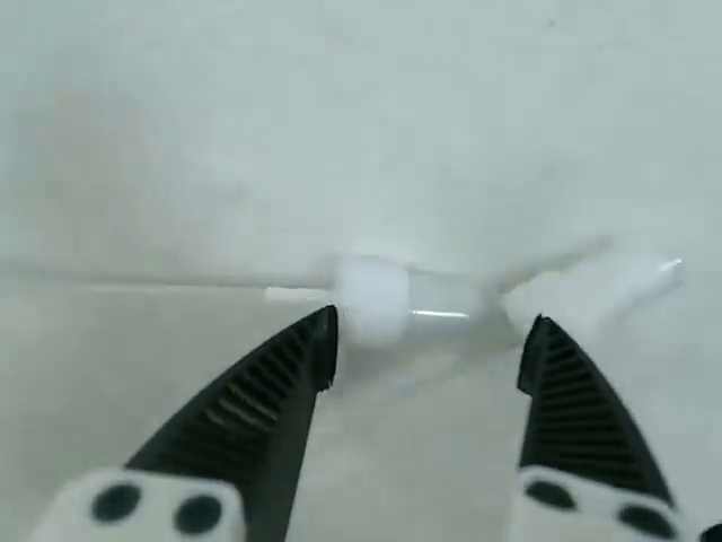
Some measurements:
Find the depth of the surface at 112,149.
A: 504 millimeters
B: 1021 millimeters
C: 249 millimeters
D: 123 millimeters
D
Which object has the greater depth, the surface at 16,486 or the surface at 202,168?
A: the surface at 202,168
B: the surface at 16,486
B
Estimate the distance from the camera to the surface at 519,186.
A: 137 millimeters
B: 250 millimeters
A
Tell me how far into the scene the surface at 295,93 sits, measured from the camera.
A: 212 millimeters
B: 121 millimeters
B
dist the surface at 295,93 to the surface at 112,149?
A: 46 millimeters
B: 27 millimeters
A
